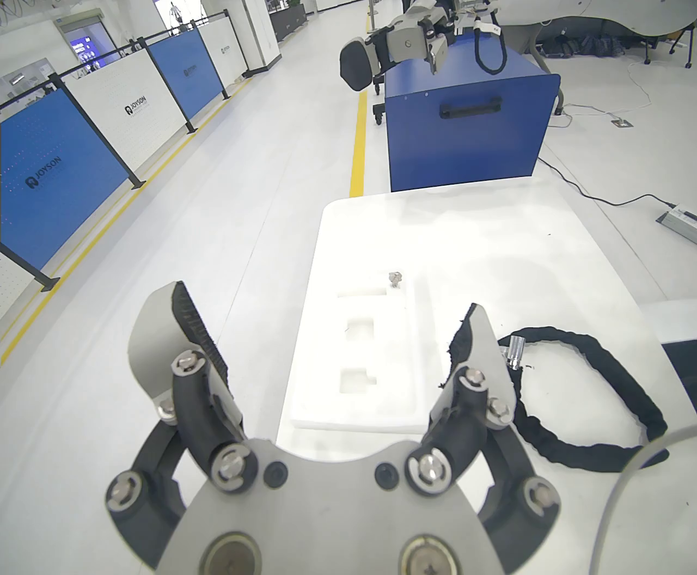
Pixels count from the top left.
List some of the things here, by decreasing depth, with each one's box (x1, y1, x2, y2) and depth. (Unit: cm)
1. white barrier panel: [199, 17, 247, 87], 424.5 cm
2. blue barrier panel: [150, 30, 223, 119], 351.2 cm
3. white barrier panel: [64, 50, 185, 170], 272.5 cm
4. blue metal cabinet: [385, 35, 560, 192], 64.8 cm
5. small metal part: [506, 335, 525, 370], 37.1 cm
6. small metal part: [487, 396, 513, 425], 7.4 cm
7. small metal part: [263, 461, 288, 489], 6.0 cm
8. small metal part: [374, 462, 399, 491], 5.8 cm
9. small metal part: [522, 476, 560, 517], 5.8 cm
10. small metal part: [199, 533, 261, 575], 4.7 cm
11. small metal part: [400, 535, 459, 575], 4.5 cm

